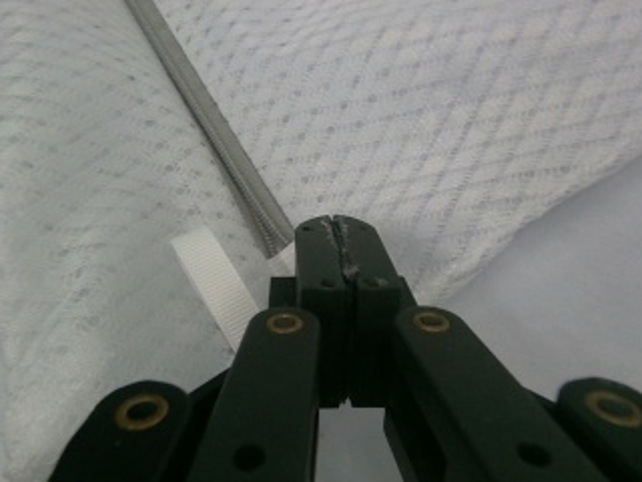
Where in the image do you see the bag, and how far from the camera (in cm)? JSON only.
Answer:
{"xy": [484, 121], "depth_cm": 12.5}

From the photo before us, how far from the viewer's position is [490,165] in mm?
120

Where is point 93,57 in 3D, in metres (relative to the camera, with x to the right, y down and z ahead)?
(-0.072, -0.058, 0.133)

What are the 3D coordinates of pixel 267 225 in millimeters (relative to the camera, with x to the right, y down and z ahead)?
(-13, -4, 109)

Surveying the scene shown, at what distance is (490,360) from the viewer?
2.46 inches

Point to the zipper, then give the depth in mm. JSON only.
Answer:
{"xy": [213, 137], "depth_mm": 123}

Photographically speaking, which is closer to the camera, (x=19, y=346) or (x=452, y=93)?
(x=19, y=346)

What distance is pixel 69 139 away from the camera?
117mm

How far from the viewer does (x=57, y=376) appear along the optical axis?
0.093 meters

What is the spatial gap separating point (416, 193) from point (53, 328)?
90 millimetres

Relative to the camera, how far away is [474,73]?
0.129 metres

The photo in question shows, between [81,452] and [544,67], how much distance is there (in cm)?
14.1

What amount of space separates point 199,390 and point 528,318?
0.255 feet

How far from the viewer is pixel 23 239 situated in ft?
0.344

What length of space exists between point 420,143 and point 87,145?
9.3 centimetres

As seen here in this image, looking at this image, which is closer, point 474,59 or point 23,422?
point 23,422

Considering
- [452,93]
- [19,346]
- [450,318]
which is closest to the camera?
[450,318]

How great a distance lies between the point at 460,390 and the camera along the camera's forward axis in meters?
0.057

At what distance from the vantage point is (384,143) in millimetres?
127
